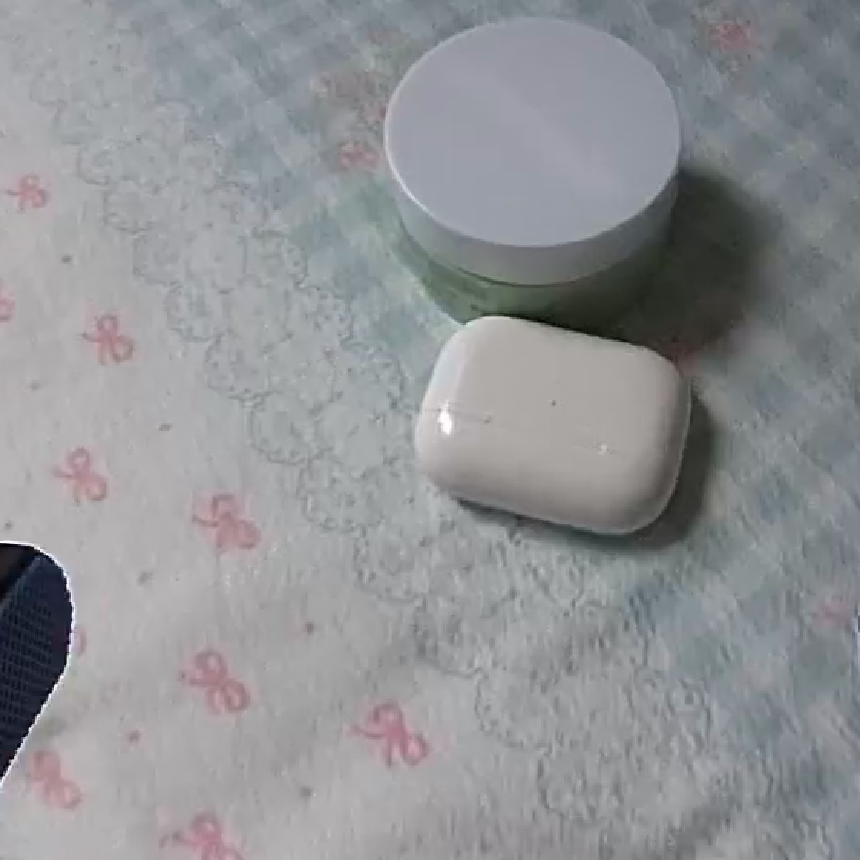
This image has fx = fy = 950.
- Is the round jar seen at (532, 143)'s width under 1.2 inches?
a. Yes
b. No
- b. No
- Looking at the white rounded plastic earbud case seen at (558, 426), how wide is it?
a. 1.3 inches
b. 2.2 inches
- b. 2.2 inches
